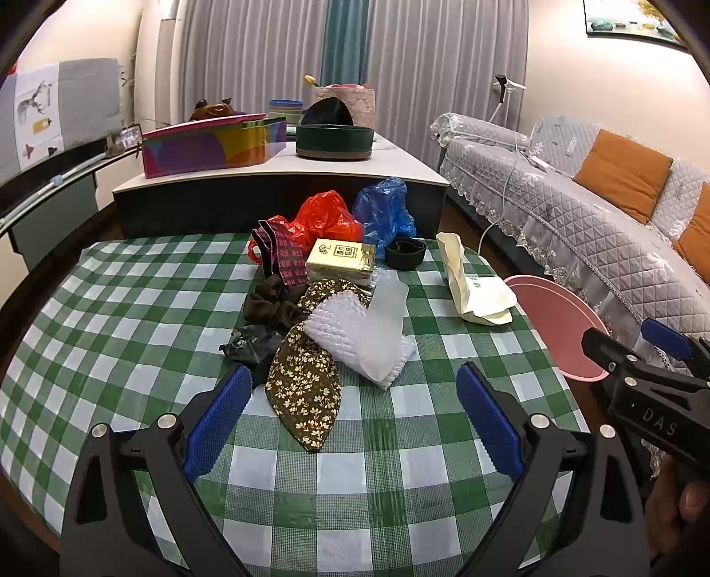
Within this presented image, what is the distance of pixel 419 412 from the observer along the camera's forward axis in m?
0.194

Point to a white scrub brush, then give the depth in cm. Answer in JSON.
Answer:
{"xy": [361, 329], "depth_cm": 22.0}

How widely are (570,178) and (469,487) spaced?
5.504ft

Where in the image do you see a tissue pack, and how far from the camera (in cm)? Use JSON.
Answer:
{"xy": [342, 259], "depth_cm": 29.8}

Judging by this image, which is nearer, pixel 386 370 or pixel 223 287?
pixel 386 370

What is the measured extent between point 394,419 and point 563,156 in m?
1.838

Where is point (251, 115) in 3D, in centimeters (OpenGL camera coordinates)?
(-16.5, 27.7, -34.9)

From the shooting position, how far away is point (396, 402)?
7.90 inches

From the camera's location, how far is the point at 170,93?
1189mm

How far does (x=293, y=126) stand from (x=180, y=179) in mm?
517

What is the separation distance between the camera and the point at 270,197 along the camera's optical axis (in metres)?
0.372

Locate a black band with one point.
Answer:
[405,252]

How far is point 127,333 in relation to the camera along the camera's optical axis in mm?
216

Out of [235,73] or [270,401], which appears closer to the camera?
[270,401]

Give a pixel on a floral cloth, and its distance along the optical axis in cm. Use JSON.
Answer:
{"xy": [306, 390], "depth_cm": 19.2}

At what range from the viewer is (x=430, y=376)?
22.3 cm

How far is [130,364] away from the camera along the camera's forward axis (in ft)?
0.621

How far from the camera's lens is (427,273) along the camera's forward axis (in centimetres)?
35.4

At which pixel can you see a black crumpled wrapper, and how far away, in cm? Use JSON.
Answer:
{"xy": [249, 346], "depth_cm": 20.2}

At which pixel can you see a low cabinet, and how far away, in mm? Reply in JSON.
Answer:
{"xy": [284, 177], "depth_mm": 357}

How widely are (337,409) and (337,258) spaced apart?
0.536 feet

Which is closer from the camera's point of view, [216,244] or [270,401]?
[270,401]

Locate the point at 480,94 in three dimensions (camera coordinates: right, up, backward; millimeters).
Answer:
(1074, 1666, -1715)
